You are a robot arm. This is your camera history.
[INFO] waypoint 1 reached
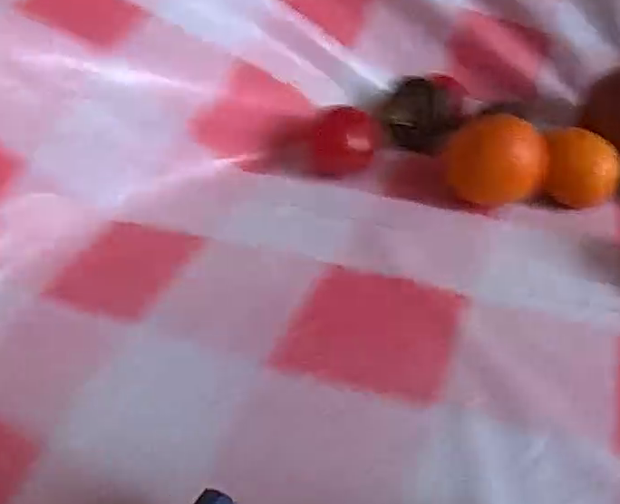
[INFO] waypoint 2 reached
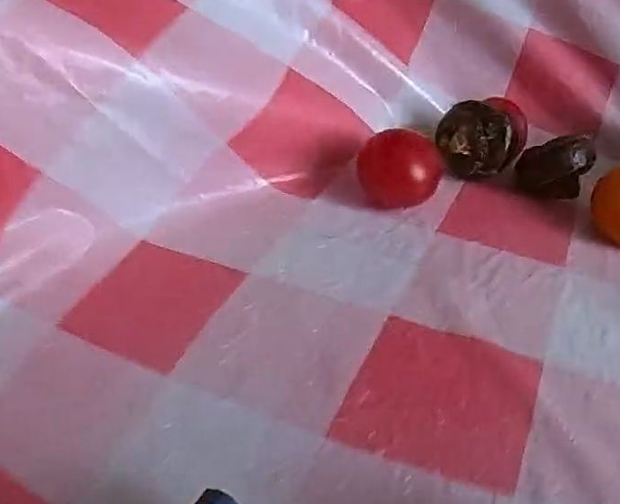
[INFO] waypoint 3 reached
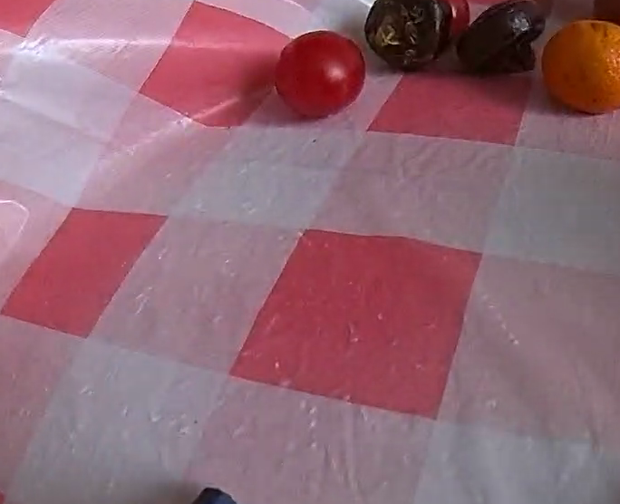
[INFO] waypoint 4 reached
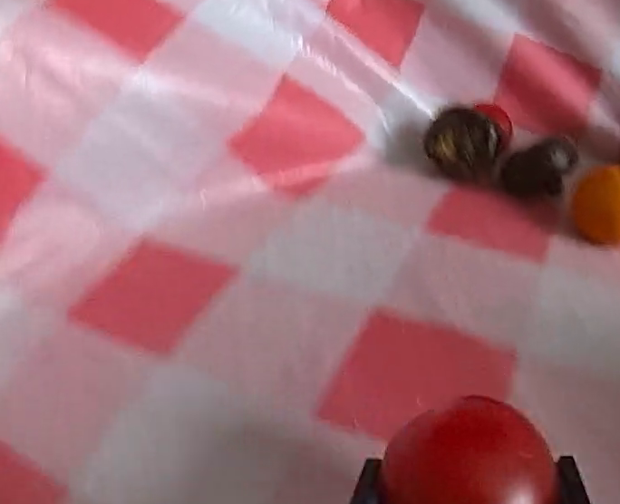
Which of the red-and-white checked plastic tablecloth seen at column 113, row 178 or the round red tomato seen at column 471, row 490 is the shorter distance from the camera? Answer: The round red tomato.
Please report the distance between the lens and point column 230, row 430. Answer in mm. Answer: 166 millimeters.
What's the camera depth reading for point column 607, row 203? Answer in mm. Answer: 224 millimeters.
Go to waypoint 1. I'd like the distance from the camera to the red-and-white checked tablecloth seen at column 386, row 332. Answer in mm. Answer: 188 millimeters.
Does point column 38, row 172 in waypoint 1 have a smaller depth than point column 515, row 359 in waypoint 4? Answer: No.
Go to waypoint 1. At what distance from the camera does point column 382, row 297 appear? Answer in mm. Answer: 203 millimeters.
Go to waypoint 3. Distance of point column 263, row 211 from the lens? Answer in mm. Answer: 191 millimeters.
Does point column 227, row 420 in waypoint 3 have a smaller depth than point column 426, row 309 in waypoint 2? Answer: Yes.
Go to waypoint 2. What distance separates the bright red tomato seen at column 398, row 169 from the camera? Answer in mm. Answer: 232 millimeters.
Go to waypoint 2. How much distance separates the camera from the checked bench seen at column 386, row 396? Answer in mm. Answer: 166 millimeters.
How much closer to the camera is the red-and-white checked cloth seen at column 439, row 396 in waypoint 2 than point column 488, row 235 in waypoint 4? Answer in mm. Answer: 79 millimeters.
